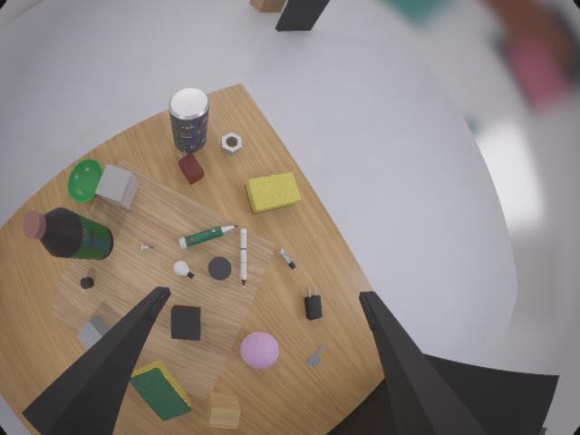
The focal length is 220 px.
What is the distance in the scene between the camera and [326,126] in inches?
57.35

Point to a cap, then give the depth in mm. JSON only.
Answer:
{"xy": [219, 268], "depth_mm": 359}

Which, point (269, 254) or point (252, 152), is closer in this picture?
point (269, 254)

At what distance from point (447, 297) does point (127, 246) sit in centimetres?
237.6

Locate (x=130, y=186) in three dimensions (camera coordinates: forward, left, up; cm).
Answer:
(30.8, 27.0, 5.3)

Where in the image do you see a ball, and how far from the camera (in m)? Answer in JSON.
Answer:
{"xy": [259, 350], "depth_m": 0.309}

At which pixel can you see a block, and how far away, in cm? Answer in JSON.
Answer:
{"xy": [185, 323], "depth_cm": 28.9}

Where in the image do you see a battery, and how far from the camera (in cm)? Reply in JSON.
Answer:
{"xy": [286, 258], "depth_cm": 41.3}

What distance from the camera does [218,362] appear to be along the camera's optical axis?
1.089 ft

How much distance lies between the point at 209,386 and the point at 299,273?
11.47 inches

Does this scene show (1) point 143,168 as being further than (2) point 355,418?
No

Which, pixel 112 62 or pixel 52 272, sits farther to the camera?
pixel 112 62

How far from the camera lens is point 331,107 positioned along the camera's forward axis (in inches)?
59.80

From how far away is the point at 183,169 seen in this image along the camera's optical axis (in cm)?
34.9

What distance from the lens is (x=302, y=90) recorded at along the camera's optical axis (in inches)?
57.12

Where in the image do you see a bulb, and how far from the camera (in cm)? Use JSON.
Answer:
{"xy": [183, 269], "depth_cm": 32.7}

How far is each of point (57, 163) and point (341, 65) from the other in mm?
2344

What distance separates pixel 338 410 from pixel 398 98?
258.7cm

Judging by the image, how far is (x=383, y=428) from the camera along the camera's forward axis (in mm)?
310

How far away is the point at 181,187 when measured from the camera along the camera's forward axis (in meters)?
0.373

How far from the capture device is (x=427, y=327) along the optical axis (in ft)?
4.931

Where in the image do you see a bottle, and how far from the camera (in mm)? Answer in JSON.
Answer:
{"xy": [69, 234], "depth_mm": 170}

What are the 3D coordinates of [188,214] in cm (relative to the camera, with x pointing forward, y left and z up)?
(36.8, 18.2, 0.6)
